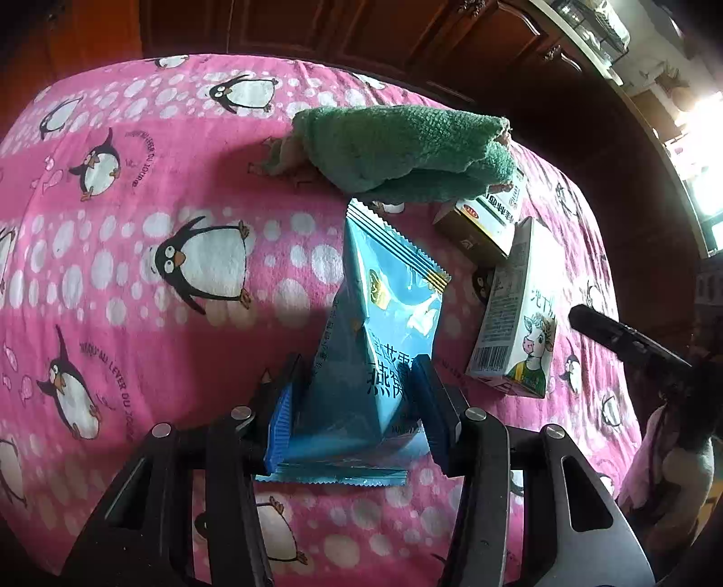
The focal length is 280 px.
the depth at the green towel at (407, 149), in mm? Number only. 120
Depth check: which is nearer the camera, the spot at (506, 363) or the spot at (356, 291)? spot at (356, 291)
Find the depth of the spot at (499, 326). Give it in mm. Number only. 153
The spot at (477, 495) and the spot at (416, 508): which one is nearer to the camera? spot at (477, 495)
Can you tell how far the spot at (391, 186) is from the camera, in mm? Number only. 153
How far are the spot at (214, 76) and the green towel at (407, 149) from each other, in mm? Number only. 177
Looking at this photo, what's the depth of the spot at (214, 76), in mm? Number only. 149
